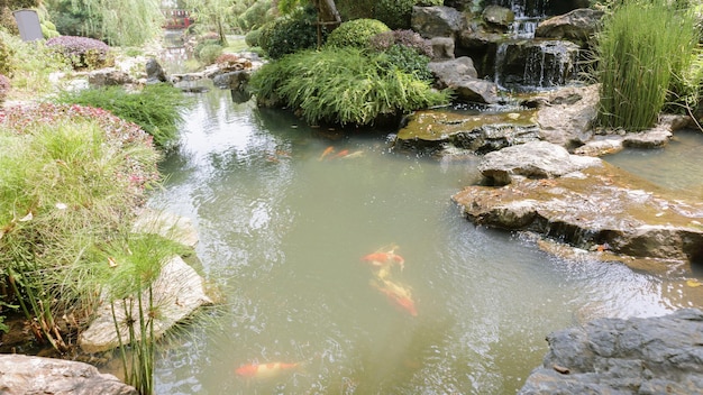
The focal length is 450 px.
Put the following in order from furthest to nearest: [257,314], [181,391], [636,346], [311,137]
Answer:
[311,137] → [257,314] → [181,391] → [636,346]

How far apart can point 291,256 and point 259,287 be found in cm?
55

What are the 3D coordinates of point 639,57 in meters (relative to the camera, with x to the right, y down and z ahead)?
(3.91, -1.90, 6.09)

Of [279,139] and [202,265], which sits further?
[279,139]

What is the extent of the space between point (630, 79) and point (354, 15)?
748cm

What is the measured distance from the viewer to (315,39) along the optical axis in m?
11.2

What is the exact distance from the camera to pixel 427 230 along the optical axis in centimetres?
454

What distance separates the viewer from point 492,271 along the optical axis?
3.82 metres

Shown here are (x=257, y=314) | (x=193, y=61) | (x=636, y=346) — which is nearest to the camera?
(x=636, y=346)

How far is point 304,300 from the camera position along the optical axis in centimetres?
357

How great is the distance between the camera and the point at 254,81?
1110 cm

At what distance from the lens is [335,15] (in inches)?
437

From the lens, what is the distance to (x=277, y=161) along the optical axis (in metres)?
6.84

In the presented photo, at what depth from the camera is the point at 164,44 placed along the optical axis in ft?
93.6

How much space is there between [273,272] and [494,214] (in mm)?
2231

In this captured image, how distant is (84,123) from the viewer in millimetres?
3227

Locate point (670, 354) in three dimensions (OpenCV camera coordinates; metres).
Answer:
(1.26, 0.62, 1.77)

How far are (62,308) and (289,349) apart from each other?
5.38 feet

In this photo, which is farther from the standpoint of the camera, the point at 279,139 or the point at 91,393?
the point at 279,139

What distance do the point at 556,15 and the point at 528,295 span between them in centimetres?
1141

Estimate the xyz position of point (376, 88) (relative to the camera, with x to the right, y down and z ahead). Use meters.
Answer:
(0.44, -1.90, 7.80)

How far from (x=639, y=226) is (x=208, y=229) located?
413 cm
